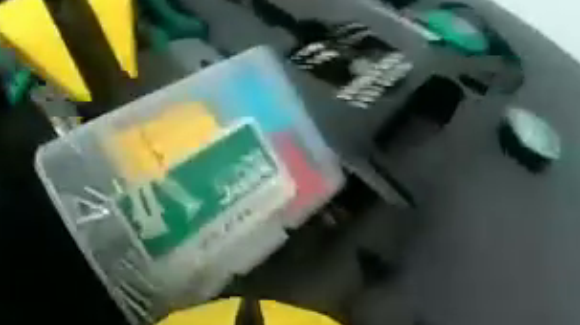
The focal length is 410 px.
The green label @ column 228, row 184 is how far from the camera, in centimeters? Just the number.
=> 14.8
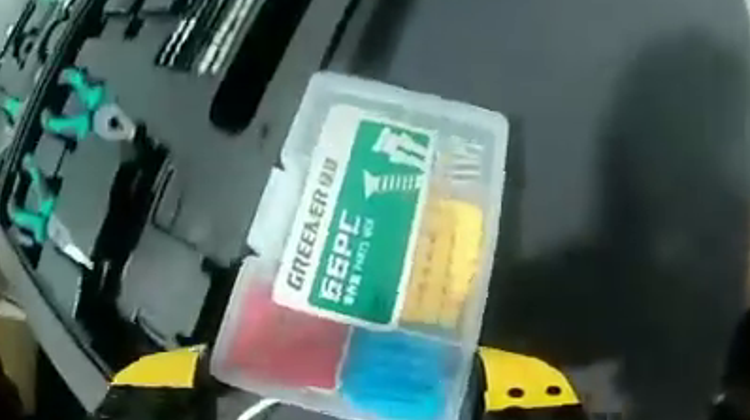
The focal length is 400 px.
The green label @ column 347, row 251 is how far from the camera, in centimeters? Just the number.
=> 10.3
